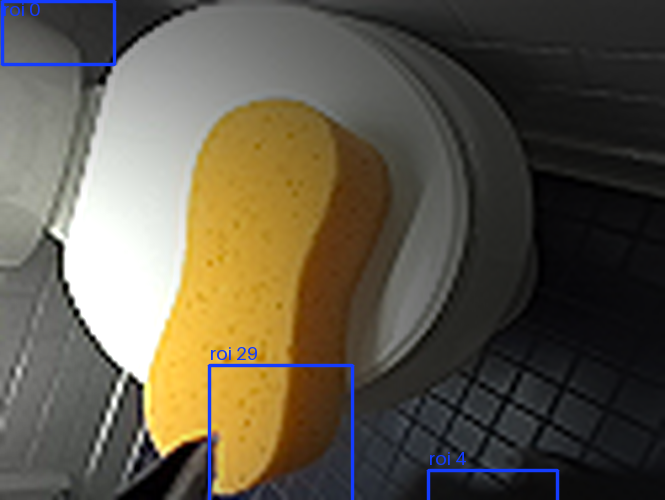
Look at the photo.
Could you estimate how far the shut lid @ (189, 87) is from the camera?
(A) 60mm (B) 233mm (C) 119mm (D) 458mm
D
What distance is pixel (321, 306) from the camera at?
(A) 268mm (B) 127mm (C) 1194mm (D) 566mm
A
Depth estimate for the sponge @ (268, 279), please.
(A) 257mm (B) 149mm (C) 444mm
A
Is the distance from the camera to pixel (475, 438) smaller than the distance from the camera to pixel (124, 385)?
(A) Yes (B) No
A
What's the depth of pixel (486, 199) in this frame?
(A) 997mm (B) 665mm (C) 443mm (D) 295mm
D
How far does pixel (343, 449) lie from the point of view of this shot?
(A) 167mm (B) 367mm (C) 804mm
C
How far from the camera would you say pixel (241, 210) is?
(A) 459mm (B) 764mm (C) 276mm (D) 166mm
C
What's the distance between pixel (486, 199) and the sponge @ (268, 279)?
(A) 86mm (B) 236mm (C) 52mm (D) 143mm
D
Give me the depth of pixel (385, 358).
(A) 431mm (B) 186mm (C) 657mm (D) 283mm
D
